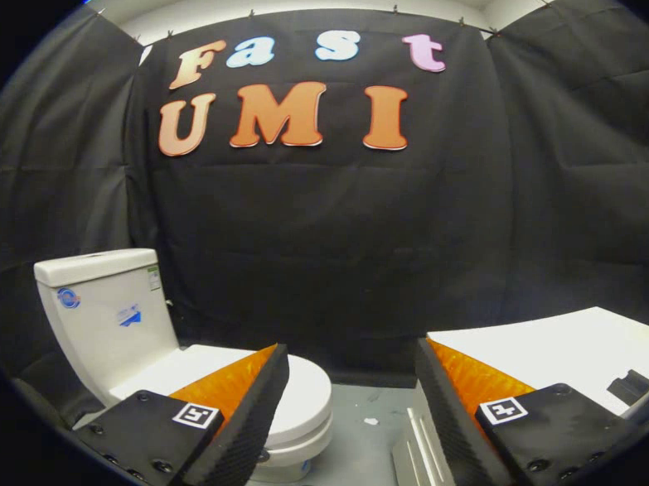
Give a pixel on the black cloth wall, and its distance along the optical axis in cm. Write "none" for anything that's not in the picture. (346, 261), 121.9 cm
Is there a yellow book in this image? No
